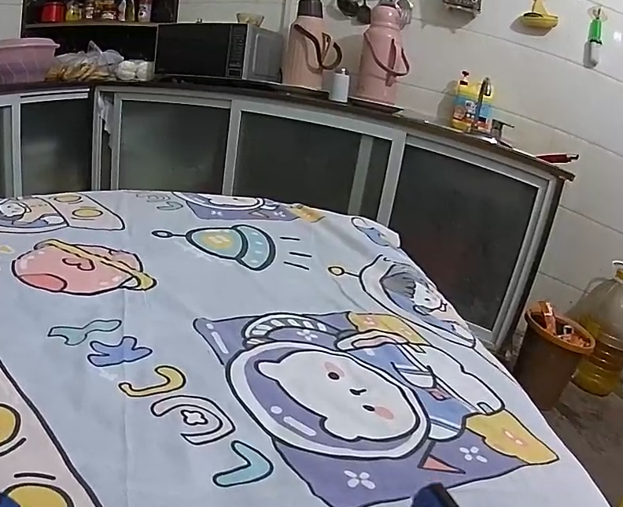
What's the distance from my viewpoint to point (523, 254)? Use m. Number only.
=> 1.40
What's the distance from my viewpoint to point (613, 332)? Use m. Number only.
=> 1.62
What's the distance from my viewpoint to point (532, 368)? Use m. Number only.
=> 1.47
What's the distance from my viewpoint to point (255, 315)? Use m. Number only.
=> 0.49
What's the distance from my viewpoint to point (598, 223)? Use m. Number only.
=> 1.76
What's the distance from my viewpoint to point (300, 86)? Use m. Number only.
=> 1.90
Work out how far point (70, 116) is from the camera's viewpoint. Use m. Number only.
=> 1.82
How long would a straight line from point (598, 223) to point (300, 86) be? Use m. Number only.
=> 1.32
